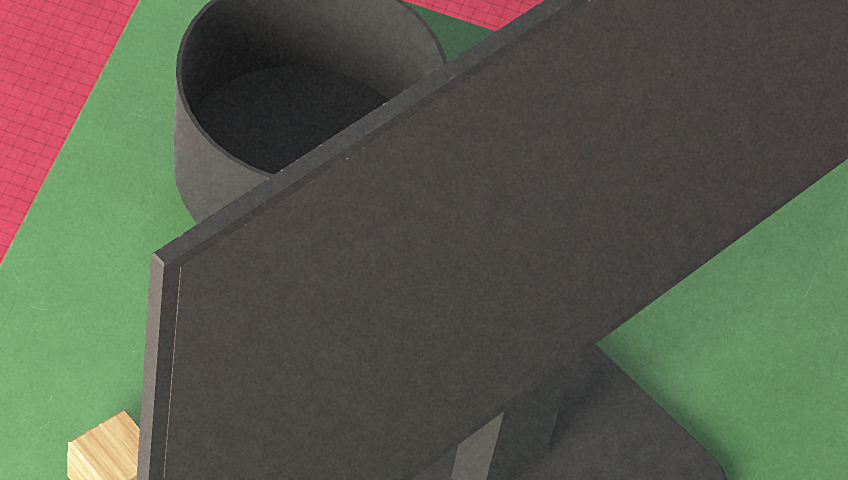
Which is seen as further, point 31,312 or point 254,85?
point 254,85

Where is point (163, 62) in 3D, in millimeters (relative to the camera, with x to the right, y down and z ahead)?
(-171, -117, 1831)

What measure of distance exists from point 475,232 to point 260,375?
0.441ft

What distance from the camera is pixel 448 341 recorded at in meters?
1.40

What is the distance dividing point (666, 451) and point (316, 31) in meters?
0.36

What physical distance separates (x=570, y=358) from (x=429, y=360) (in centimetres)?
17.6

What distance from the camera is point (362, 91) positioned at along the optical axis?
183.1cm

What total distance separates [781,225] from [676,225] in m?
0.30

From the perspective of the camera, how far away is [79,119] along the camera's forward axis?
1.80 metres

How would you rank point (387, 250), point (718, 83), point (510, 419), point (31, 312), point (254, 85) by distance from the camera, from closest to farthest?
point (387, 250) < point (718, 83) < point (510, 419) < point (31, 312) < point (254, 85)

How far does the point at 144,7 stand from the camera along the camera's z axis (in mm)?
1855

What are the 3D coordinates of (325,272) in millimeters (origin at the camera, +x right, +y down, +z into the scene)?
(-43, 14, 1229)

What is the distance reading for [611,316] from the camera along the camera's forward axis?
5.091 feet

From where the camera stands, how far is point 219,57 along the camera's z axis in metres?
1.79

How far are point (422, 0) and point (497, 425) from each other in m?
1.41

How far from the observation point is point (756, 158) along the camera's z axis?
1542 mm

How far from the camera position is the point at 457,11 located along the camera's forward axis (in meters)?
2.94

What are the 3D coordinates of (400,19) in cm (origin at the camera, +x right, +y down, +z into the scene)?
(-1.5, -14.0, 176.9)

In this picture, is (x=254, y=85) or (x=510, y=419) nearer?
(x=510, y=419)

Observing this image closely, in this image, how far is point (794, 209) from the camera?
1.82 metres

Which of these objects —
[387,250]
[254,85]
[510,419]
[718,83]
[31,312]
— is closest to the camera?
[387,250]

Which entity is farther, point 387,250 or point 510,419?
point 510,419

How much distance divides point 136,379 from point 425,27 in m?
0.29
